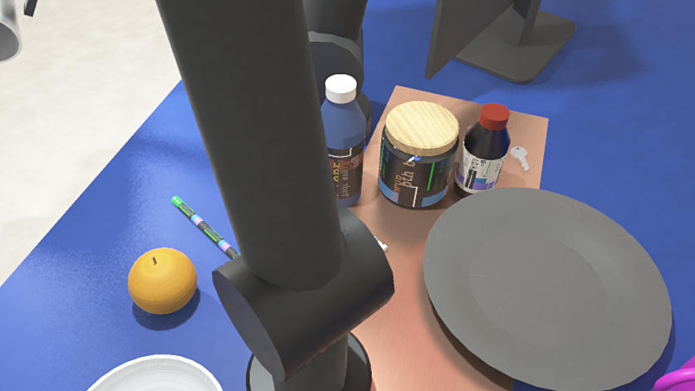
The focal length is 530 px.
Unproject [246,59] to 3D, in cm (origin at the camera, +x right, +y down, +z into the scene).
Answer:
(-4.2, -5.7, 21.8)

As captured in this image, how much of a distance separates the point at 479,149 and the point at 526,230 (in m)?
0.110

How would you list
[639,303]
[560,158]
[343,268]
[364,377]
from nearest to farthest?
[343,268] → [364,377] → [639,303] → [560,158]

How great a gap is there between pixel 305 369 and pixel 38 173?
1411 millimetres

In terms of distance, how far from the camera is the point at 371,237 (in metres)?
0.332

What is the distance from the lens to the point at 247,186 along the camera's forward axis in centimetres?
25.8

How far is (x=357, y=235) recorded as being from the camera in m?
0.329

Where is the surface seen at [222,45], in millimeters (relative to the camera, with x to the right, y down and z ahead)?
(-51, -61, 213)

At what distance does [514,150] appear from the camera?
0.686m

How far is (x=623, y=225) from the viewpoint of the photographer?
611mm

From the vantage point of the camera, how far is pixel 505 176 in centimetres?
65.9

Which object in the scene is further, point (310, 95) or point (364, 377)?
point (364, 377)

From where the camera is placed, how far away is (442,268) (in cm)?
54.4

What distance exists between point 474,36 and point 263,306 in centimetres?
56.6

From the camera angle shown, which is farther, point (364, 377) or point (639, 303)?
point (639, 303)

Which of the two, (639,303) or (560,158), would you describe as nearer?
(639,303)

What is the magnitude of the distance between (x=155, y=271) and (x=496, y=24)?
2.264 ft

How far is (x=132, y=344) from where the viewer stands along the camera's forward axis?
49.5cm

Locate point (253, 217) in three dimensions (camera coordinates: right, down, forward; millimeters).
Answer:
(-49, 11, 271)

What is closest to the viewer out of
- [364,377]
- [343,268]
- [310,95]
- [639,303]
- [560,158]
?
[310,95]

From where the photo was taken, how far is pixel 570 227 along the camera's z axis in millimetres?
592

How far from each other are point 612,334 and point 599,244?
0.349ft

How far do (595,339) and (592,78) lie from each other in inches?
17.99
